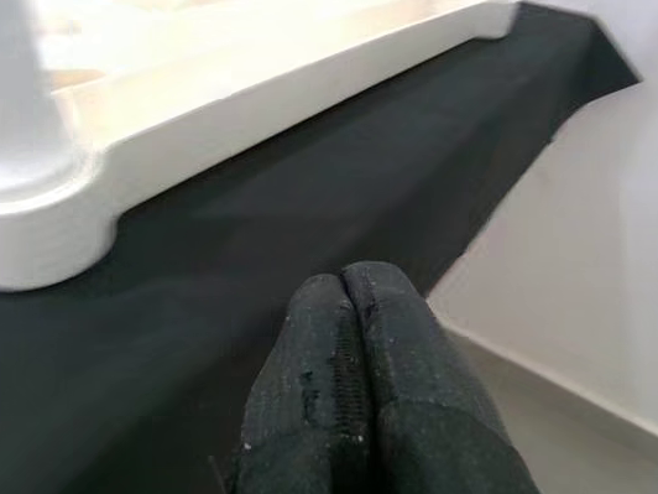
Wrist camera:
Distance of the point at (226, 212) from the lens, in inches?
Roughly 9.6 in.
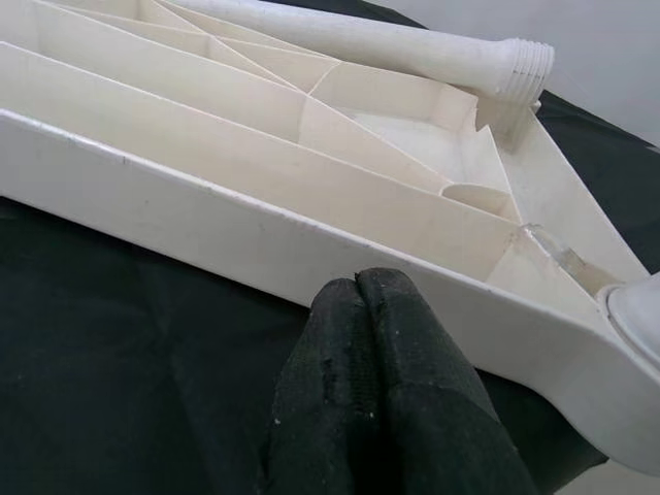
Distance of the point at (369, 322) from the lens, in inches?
Roughly 2.9 in.
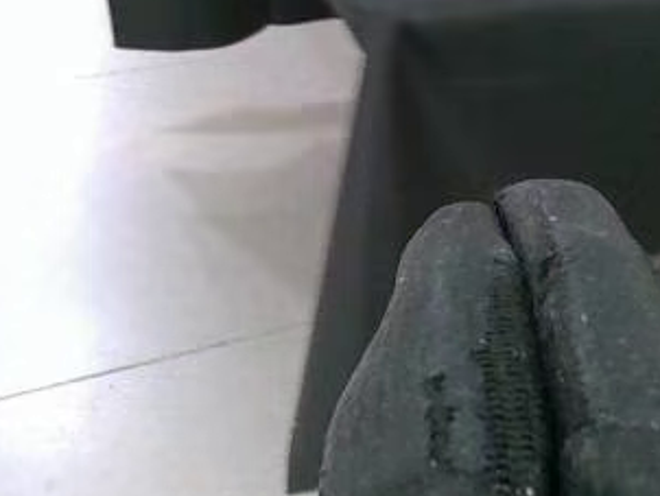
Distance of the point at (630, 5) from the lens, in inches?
Roughly 10.3 in.
